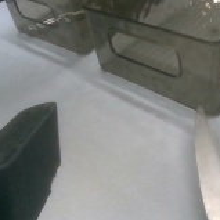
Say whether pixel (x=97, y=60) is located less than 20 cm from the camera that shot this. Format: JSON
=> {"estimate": false}
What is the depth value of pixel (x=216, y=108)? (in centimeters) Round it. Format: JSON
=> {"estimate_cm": 25}
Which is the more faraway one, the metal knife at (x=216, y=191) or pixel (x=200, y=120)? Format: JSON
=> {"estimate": "pixel (x=200, y=120)"}
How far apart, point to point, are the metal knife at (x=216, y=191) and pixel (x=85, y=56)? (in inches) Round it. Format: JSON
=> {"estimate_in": 9}
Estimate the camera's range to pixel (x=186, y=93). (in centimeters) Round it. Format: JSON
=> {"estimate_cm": 26}
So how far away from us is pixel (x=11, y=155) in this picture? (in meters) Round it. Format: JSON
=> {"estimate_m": 0.07}
